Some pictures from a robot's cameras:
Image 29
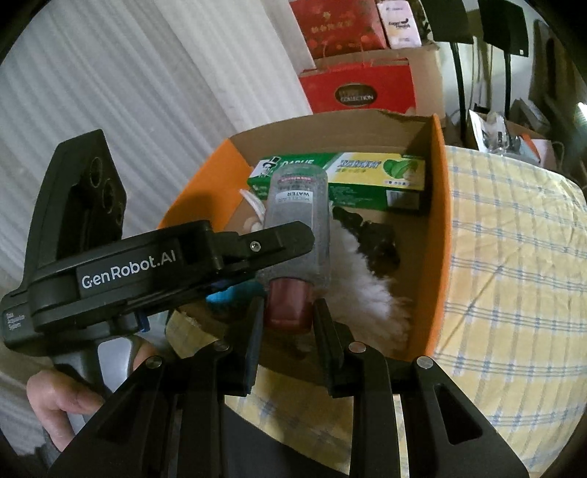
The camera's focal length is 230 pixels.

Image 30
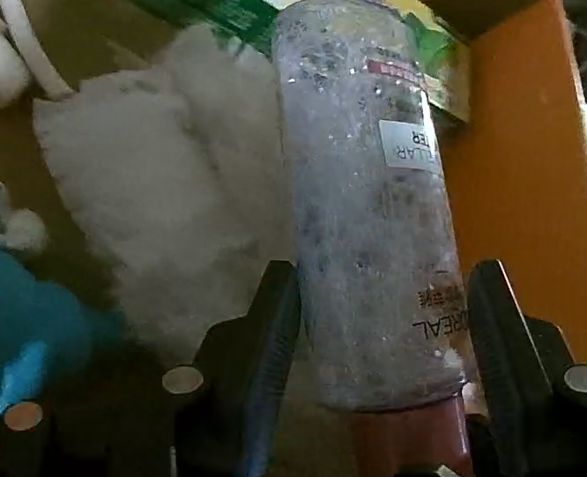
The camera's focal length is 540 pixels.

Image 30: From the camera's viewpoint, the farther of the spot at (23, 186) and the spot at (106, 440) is the spot at (23, 186).
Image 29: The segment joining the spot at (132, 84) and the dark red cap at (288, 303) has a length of 427 mm.
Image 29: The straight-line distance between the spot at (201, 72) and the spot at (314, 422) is 468 mm.
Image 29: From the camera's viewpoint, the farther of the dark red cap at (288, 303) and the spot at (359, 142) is the spot at (359, 142).
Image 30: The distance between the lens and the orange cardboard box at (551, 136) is 209 mm.
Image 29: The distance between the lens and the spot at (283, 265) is 114 mm.
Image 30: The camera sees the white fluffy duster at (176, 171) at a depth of 137 mm.
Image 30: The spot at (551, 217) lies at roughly 196 mm from the camera.
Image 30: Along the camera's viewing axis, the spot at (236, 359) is 92 mm out.
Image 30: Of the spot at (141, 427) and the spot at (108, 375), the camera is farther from the spot at (108, 375).
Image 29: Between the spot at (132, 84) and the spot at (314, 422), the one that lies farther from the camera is the spot at (132, 84).
